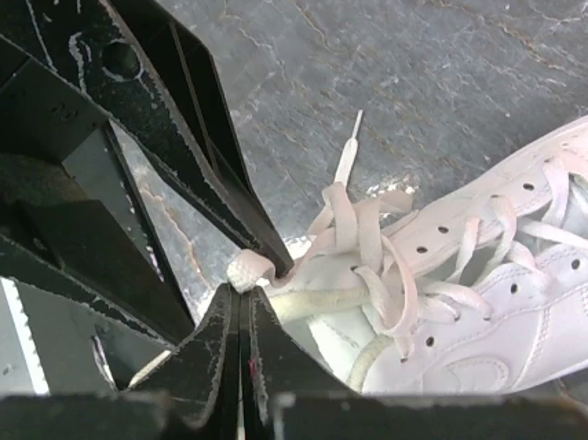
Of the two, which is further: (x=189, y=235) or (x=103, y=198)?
(x=103, y=198)

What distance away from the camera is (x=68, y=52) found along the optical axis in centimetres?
10.5

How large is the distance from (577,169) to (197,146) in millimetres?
155

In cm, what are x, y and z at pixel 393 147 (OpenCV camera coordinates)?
(5.6, -4.2, 31.6)

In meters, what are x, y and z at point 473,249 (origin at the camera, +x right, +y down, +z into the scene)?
(0.064, 0.011, 0.198)

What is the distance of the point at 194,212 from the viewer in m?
0.352

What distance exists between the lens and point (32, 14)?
9.6cm

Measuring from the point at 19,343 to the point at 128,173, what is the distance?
148 millimetres

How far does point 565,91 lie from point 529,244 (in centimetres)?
12.1

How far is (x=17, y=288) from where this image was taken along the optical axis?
1.270 ft

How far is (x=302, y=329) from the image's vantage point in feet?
0.808

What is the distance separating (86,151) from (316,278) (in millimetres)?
262

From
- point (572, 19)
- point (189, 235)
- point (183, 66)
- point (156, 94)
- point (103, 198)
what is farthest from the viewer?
point (103, 198)

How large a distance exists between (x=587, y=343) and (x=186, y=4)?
1.071ft

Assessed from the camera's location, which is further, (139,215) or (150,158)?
(139,215)

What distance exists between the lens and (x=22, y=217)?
0.135 m

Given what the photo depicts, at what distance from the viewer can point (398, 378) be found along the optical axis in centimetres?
19.4

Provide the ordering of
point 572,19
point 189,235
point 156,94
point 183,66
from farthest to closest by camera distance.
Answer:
1. point 189,235
2. point 572,19
3. point 183,66
4. point 156,94

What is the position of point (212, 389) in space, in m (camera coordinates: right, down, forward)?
(-0.012, 0.025, 0.077)

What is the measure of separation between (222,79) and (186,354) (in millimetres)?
297

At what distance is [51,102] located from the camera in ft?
0.496

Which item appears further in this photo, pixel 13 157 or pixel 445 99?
pixel 445 99

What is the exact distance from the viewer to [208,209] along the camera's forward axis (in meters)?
0.140
